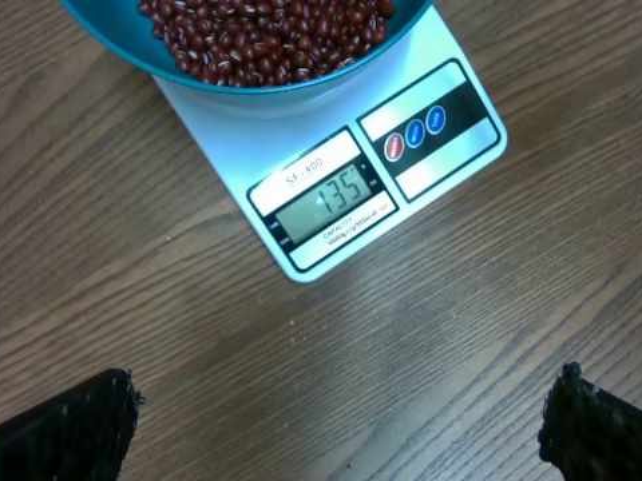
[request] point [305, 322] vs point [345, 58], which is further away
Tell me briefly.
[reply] Between point [305, 322] and point [345, 58], the object deeper in the scene is point [305, 322].
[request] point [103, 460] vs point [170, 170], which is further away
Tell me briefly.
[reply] Between point [103, 460] and point [170, 170], the object deeper in the scene is point [170, 170].
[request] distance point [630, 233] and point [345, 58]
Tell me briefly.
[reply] The distance of point [630, 233] from point [345, 58] is about 0.212m.
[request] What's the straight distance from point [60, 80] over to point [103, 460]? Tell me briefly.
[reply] In the real scene, point [60, 80] and point [103, 460] are separated by 0.251m, point to point.
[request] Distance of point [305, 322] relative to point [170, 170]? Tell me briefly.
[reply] Going straight from point [170, 170] to point [305, 322] covers 0.122m.
